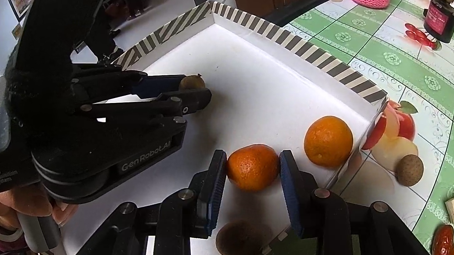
- Seen from the wrist camera, is moving the loose orange at (328,141) toward the mandarin a move to the right or to the left?
= left
- Is the mandarin too wide to fit in the gripper, which opens to 2.4 inches?
= No
